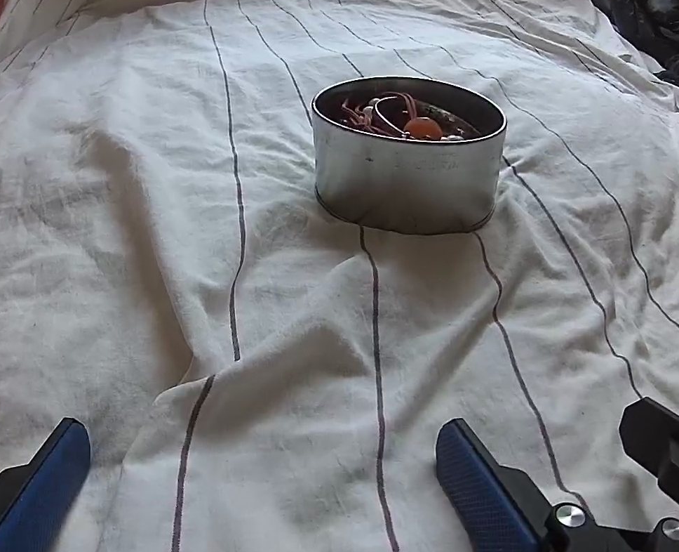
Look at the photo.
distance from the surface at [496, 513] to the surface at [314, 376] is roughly 7cm
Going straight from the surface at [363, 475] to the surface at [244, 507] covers 3cm.
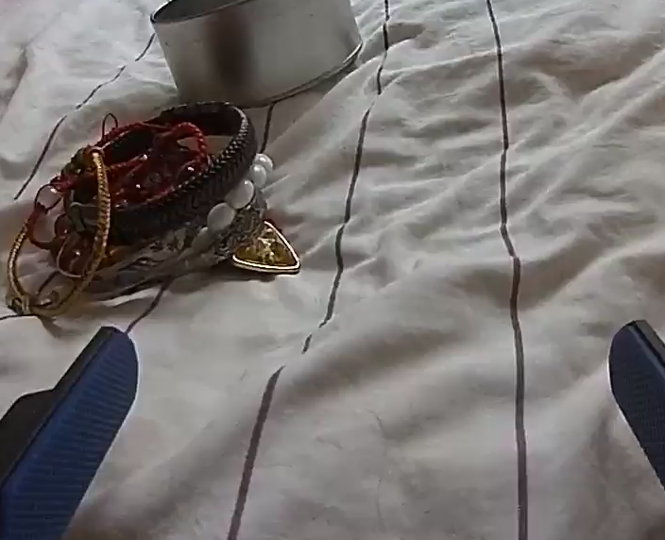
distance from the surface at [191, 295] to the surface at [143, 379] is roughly 4cm
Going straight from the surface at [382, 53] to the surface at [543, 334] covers 18cm.
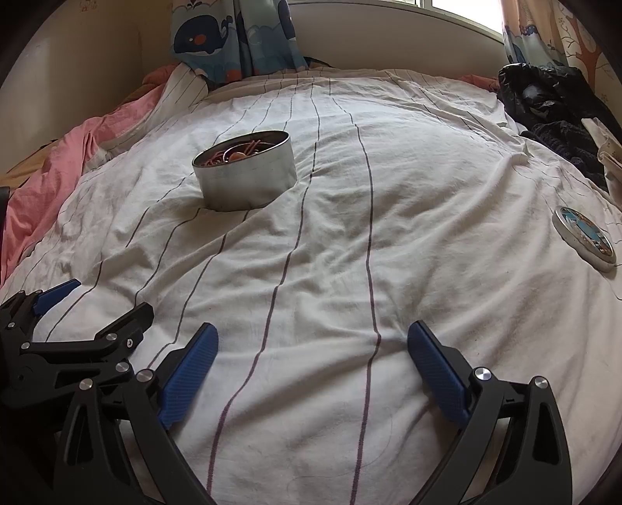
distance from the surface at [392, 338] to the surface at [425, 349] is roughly 2cm
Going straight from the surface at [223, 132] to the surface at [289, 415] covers 42cm.
